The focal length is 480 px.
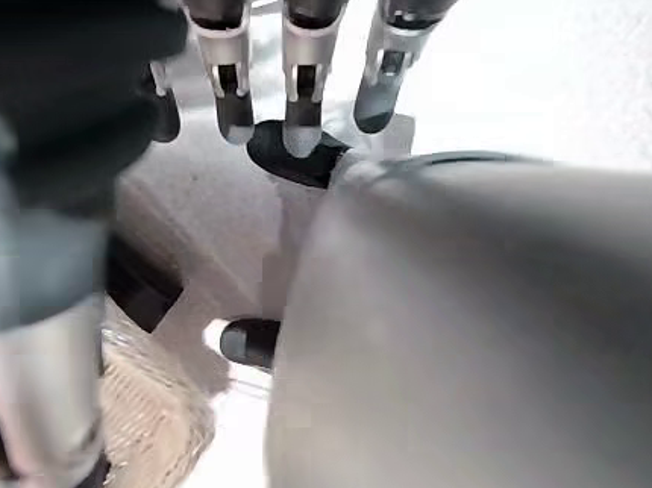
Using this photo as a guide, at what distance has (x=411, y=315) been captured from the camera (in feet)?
0.387

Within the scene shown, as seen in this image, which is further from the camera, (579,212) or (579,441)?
(579,212)

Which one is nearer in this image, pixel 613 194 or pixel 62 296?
pixel 62 296

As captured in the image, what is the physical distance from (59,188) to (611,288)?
0.099 metres

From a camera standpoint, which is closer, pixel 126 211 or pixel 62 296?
pixel 62 296

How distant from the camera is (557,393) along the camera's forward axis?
8.7 centimetres

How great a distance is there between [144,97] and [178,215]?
0.592 m

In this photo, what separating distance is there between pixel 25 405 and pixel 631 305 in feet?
0.357

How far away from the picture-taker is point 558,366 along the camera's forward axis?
0.091 m

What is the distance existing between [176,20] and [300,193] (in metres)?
0.558

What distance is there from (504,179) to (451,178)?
0.014 m

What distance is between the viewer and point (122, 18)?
0.175ft

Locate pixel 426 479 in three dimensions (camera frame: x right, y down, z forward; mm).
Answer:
(18, 44, 92)

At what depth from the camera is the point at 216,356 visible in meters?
0.651

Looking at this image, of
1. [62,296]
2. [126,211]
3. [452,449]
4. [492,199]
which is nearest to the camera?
[62,296]

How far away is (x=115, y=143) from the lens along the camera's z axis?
61mm

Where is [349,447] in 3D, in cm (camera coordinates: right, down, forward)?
(0.5, 4.6, 11.1)

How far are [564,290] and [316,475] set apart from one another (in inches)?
2.70

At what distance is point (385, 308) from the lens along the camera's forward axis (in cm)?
12.5

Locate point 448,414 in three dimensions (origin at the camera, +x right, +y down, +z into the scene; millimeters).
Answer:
(23, 33, 96)

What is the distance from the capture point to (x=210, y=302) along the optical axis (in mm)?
645

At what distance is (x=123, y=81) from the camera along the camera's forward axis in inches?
2.27

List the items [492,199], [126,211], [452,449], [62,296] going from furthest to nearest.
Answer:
[126,211] → [492,199] → [452,449] → [62,296]
